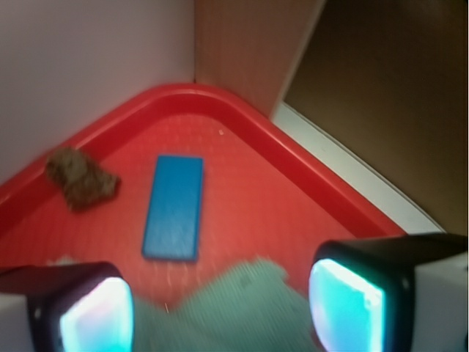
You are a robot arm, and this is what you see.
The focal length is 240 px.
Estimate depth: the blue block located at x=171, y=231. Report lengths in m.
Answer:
About 0.138m.
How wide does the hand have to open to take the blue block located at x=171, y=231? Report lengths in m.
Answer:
About 0.029m.
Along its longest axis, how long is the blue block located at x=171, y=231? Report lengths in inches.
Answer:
About 2.5in.
